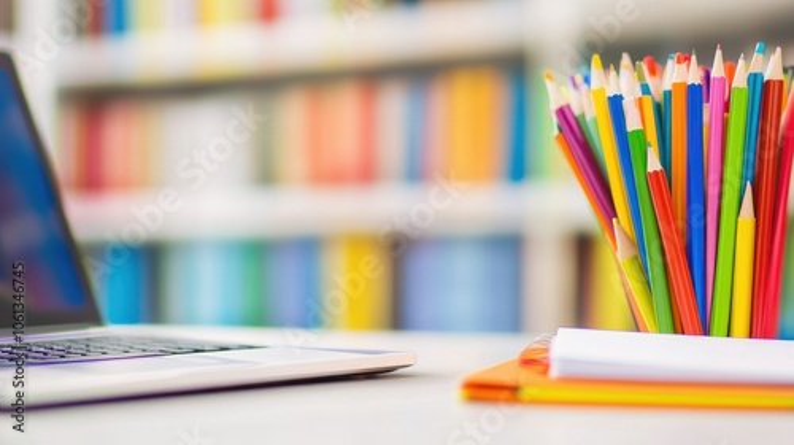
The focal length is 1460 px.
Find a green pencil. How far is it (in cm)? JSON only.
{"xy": [729, 202], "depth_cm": 79.4}
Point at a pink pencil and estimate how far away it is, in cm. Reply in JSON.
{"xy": [715, 167], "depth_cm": 79.8}
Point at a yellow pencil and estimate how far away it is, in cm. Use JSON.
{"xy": [610, 145], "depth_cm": 82.0}
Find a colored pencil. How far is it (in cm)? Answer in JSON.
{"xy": [767, 181], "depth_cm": 79.6}
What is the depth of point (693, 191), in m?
0.80
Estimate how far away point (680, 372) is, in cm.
67.0
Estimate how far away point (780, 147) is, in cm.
80.3
